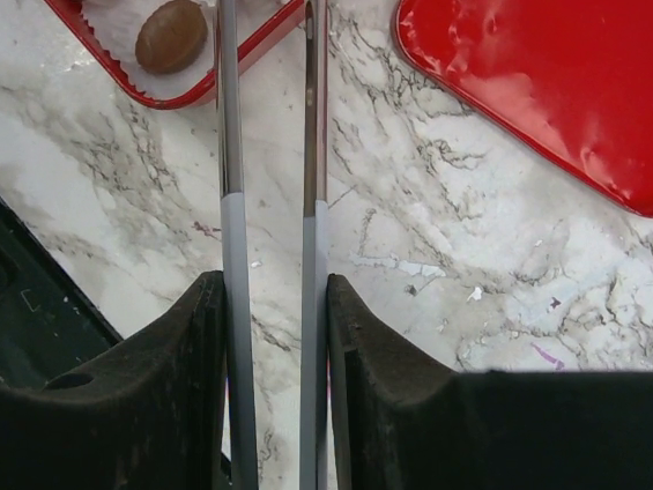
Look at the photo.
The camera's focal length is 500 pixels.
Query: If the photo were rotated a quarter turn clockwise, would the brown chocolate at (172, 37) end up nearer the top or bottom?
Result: top
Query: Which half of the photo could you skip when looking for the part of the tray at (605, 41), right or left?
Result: left
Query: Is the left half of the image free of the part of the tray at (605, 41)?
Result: yes
